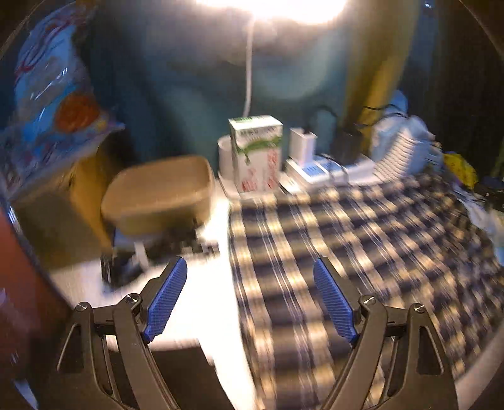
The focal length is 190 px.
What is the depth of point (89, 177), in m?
0.179
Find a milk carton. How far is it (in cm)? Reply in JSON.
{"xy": [256, 137], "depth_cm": 23.7}
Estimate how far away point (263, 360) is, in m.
0.135
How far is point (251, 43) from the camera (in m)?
0.171
